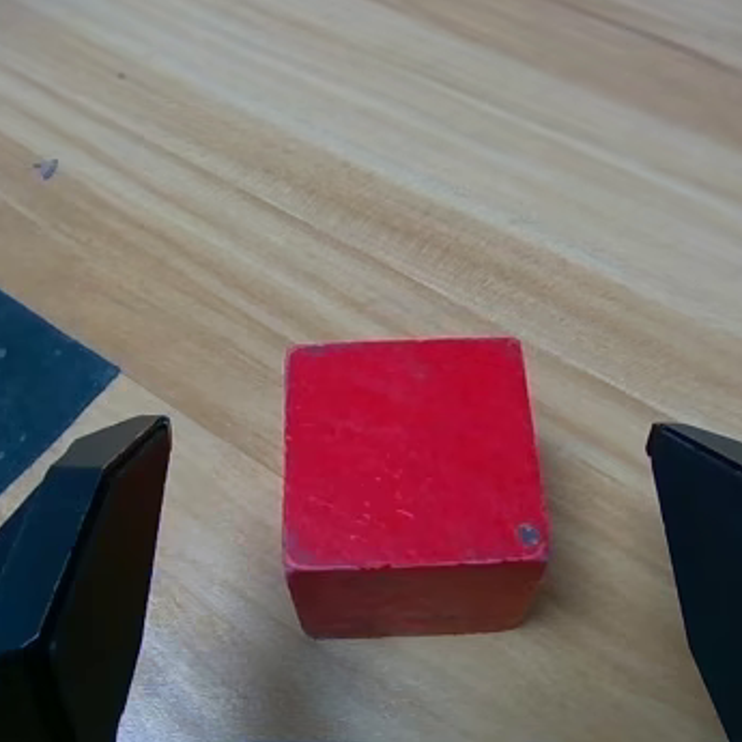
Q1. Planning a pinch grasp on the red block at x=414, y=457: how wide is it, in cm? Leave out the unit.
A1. 3.8

